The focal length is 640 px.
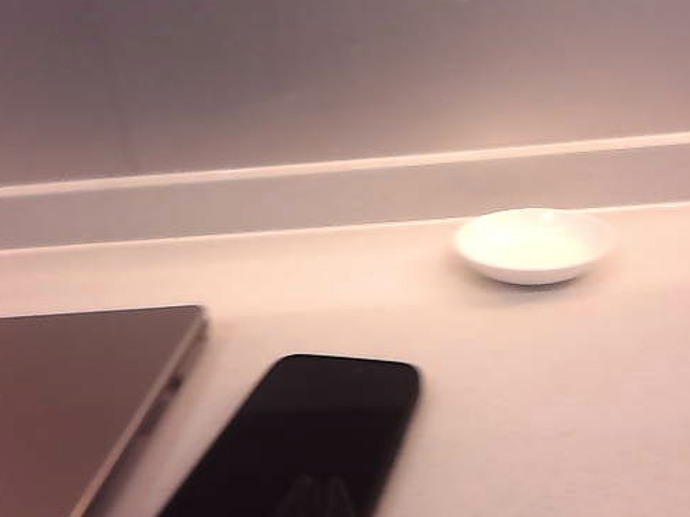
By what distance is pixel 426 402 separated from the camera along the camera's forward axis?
0.306 m

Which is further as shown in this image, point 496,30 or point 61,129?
point 61,129

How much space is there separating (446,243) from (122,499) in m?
0.284

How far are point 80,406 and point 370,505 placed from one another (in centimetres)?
14.6

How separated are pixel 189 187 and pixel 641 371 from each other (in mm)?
370

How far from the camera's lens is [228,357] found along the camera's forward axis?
365mm

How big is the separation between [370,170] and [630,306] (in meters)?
0.228

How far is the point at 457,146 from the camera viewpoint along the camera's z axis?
20.09 inches

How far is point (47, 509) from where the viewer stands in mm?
243

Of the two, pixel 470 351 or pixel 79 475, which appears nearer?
pixel 79 475

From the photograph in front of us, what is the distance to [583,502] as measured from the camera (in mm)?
239

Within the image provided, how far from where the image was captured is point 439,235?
1.606ft

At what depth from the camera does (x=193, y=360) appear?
1.179 ft

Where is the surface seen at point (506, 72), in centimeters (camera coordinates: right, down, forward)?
(12.3, -14.2, 48.2)

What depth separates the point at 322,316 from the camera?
1.295 feet

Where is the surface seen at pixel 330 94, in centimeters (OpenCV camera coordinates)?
(-1.1, -12.8, 50.2)
